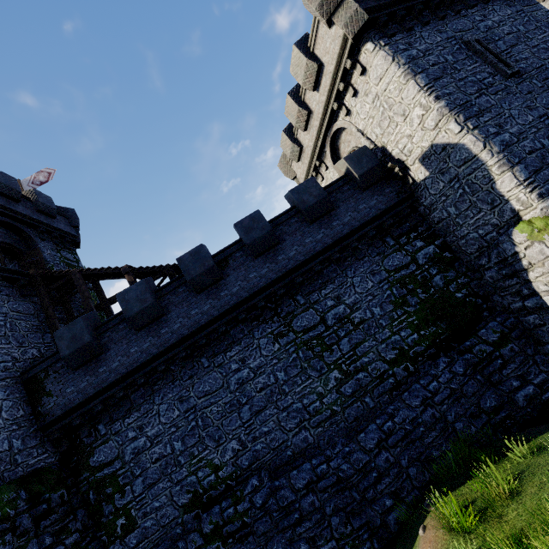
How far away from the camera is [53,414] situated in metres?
11.3

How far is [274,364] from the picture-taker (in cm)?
1171

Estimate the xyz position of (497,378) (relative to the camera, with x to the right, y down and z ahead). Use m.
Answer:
(8.48, 3.97, 10.46)

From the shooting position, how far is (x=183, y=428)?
11.3 metres

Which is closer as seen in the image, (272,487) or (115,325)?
(272,487)

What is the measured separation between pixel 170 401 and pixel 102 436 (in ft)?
10.1

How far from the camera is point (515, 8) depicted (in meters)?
12.8

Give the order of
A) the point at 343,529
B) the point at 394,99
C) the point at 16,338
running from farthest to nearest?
the point at 16,338 → the point at 394,99 → the point at 343,529

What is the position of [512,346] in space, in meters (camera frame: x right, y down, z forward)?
(9.21, 2.77, 10.62)

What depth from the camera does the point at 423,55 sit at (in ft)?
36.0

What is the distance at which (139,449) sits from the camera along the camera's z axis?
36.8ft

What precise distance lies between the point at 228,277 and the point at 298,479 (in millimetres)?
8257

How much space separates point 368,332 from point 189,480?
9354 millimetres

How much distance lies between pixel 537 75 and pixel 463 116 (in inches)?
181

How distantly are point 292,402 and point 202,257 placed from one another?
722 cm

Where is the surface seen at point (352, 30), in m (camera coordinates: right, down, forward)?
(3.16, -9.81, 11.04)

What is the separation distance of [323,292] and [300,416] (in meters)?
5.21

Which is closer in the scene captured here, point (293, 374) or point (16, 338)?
point (293, 374)

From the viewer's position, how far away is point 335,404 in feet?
36.6

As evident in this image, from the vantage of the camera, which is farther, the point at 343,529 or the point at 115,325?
the point at 115,325

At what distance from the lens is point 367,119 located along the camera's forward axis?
42.8 feet

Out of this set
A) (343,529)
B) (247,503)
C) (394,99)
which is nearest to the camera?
(343,529)

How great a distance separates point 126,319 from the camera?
38.3 ft
